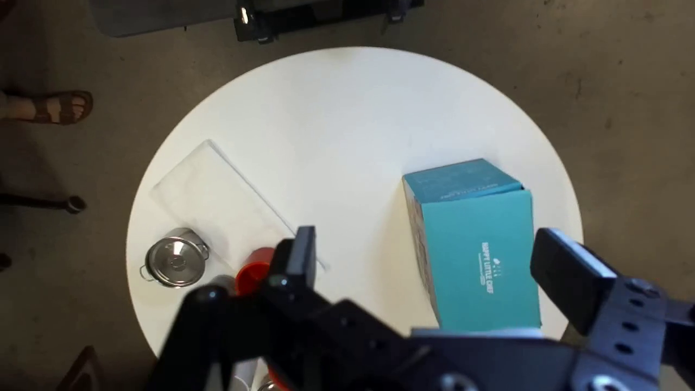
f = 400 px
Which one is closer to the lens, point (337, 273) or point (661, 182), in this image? Point (337, 273)
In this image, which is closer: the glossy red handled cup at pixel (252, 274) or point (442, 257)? Point (442, 257)
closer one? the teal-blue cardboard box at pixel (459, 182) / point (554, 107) The teal-blue cardboard box at pixel (459, 182)
